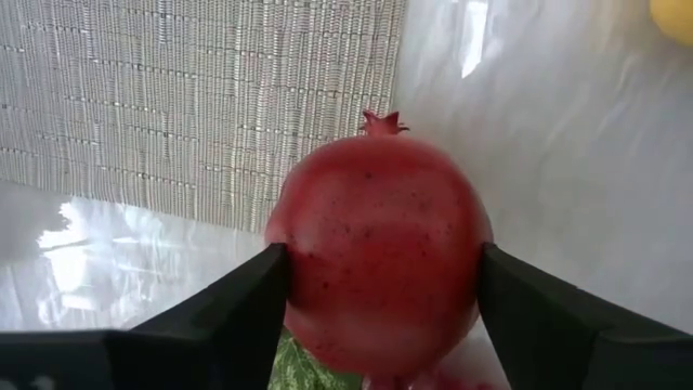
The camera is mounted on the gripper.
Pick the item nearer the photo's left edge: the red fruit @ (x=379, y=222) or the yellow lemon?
The red fruit

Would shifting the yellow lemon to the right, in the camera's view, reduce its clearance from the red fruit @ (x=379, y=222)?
No

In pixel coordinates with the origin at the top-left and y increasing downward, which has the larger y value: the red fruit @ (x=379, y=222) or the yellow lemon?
The red fruit

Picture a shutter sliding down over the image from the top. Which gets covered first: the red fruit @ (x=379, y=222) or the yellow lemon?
The yellow lemon

